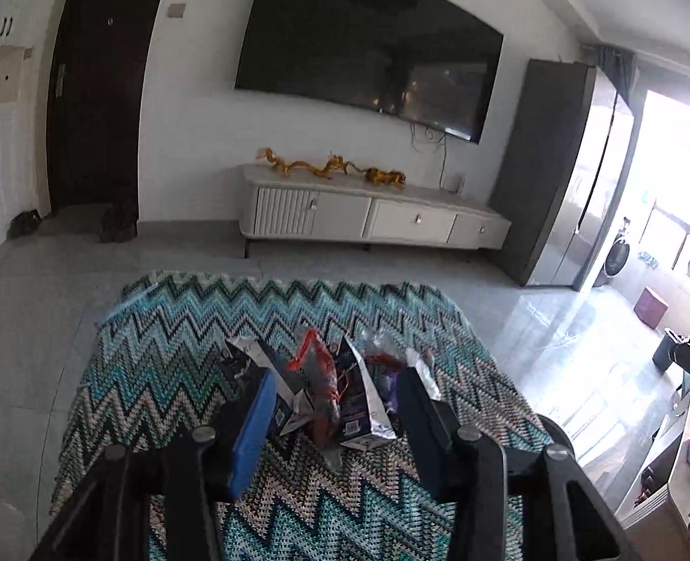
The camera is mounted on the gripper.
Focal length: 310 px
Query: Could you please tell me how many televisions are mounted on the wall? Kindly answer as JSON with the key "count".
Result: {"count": 1}
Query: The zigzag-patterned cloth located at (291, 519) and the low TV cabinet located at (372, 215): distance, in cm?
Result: Around 153.4 centimetres
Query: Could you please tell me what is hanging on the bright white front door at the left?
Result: The door at the left is actually dark brown, not bright white.
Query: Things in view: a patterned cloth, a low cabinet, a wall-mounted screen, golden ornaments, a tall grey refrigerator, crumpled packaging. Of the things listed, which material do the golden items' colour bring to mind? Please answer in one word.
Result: Gold
